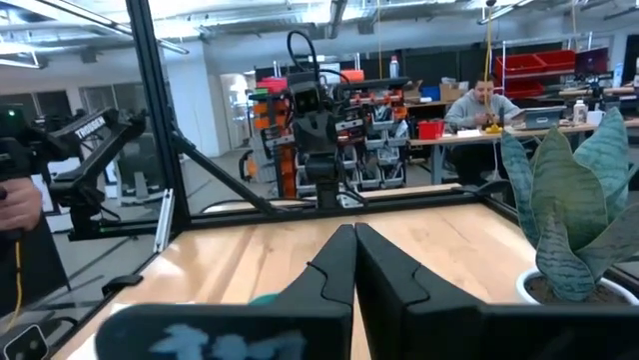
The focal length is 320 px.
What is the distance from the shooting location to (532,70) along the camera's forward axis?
4547 millimetres

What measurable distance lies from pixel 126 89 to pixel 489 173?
5.141 meters

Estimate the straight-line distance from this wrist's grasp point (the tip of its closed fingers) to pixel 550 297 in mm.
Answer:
318

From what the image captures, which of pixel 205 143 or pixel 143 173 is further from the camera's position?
pixel 205 143

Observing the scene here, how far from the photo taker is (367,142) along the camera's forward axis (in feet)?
8.652

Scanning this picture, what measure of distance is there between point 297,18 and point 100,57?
3.053m

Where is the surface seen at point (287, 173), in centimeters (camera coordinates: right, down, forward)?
(-32.0, -7.7, 302.1)

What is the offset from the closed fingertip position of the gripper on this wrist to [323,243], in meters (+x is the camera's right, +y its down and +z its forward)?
(-0.005, 0.108, 0.548)

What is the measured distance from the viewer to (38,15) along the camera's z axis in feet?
14.257

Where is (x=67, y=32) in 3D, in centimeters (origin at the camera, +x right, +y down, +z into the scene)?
(-377.0, -221.3, 470.6)

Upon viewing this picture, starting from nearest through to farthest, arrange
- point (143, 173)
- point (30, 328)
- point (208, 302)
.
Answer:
point (30, 328) → point (208, 302) → point (143, 173)

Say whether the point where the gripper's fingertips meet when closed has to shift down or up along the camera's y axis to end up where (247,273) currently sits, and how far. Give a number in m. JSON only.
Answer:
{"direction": "down", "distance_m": 0.142}

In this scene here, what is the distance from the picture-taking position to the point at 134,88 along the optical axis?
4906 mm

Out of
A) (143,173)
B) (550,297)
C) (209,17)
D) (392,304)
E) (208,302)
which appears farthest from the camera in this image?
(209,17)

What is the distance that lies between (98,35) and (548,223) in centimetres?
613.6

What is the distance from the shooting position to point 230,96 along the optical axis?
5357 millimetres

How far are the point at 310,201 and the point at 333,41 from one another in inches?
187.48

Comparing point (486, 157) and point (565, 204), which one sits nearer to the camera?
point (565, 204)

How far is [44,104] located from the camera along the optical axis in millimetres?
4758

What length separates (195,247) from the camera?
0.691m

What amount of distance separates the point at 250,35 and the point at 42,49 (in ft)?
9.963

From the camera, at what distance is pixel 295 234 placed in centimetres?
71.0

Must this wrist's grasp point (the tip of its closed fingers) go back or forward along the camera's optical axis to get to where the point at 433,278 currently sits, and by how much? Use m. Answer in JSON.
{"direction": "back", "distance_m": 0.043}

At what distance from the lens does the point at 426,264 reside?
539 millimetres

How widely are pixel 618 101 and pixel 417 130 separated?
2.118 m

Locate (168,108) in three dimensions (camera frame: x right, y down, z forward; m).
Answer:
(-0.354, -0.169, 0.738)

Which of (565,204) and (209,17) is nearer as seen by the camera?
(565,204)
